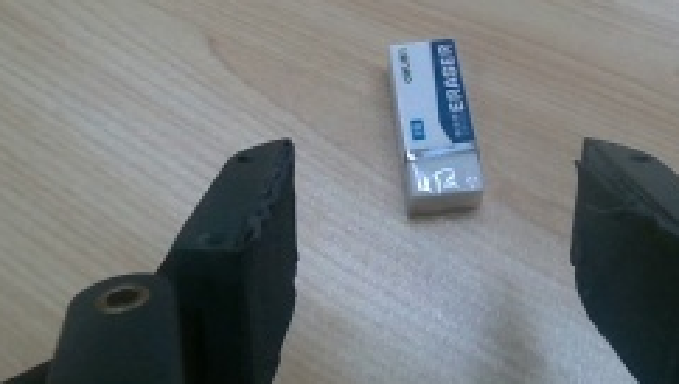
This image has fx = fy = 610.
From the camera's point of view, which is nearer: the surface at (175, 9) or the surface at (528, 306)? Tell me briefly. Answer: The surface at (528, 306) is closer.
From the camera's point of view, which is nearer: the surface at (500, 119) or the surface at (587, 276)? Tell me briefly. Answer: The surface at (587, 276) is closer.
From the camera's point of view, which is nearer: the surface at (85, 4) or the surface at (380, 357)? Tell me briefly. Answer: The surface at (380, 357) is closer.
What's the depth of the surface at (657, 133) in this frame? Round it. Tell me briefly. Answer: The surface at (657, 133) sits about 15cm away.
